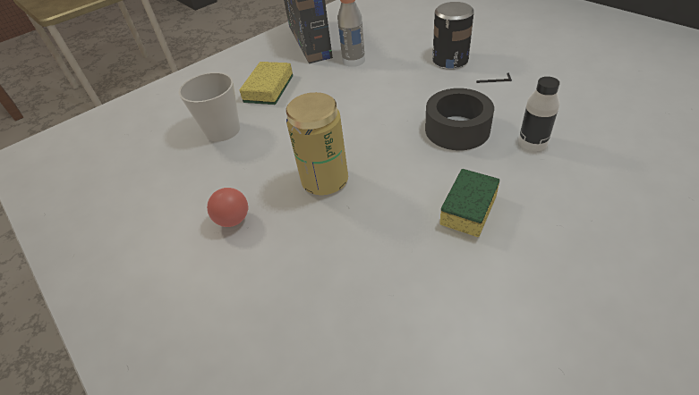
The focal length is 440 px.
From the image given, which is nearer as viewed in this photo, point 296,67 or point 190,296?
point 190,296

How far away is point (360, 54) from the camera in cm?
90.7

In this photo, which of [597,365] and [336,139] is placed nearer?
[597,365]

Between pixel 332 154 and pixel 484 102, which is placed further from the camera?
pixel 484 102

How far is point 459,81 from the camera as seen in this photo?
847mm

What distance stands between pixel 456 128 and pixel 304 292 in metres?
0.344

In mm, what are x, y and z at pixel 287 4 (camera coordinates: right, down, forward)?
(-140, -441, 989)

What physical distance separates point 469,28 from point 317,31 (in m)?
0.307

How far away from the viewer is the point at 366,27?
1.043m

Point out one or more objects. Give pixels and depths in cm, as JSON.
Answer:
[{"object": "box", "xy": [307, 16], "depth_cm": 87.5}, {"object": "sponge", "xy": [267, 83], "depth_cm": 84.9}, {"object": "can", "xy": [452, 35], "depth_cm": 82.4}, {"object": "cup", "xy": [213, 111], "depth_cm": 72.8}]

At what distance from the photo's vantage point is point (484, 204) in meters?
0.578

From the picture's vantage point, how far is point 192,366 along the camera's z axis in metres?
0.501

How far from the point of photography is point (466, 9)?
2.679ft

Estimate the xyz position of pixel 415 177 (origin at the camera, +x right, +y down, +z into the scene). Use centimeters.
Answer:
(10.3, -3.1, 67.6)

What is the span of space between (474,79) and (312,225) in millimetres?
461

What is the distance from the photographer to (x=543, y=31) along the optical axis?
0.952 m

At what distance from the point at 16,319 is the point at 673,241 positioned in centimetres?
161.6

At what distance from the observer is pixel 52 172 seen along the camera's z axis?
30.24 inches
